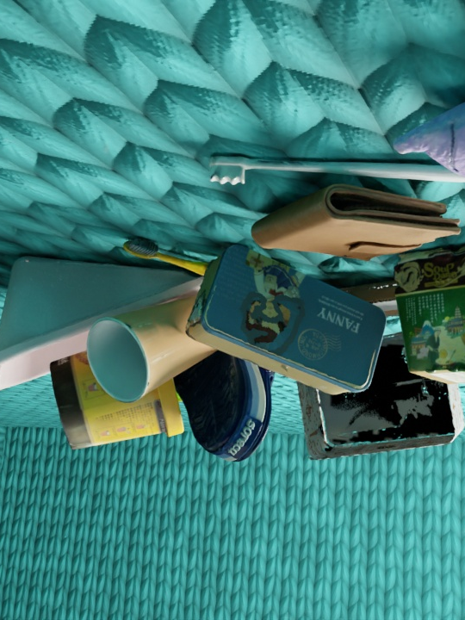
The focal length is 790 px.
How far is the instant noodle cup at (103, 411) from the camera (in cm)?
81.3
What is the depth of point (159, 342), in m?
0.69
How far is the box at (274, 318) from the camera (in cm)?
72.1
